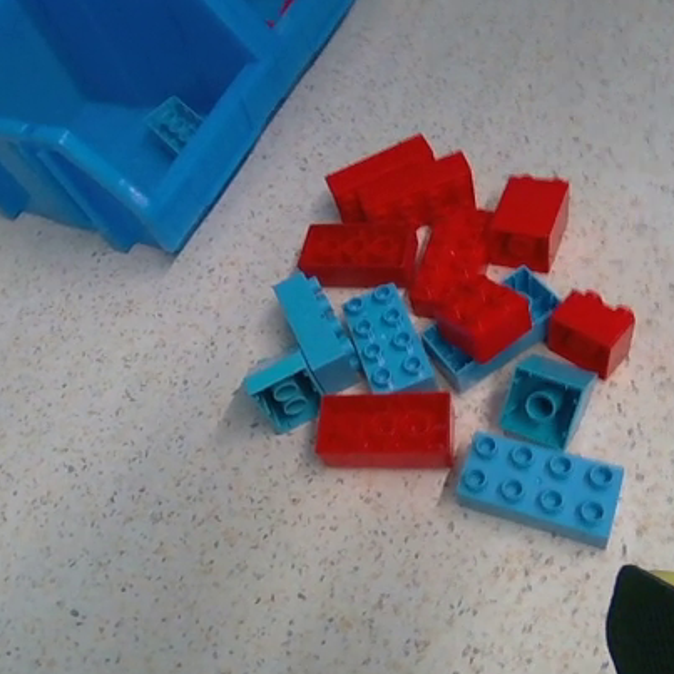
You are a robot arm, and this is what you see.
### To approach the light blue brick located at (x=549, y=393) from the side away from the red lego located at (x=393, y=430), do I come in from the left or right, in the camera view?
right

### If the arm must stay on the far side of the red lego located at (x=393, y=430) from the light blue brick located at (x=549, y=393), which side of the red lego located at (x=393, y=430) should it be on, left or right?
left

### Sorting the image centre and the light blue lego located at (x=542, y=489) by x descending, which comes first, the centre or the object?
the object

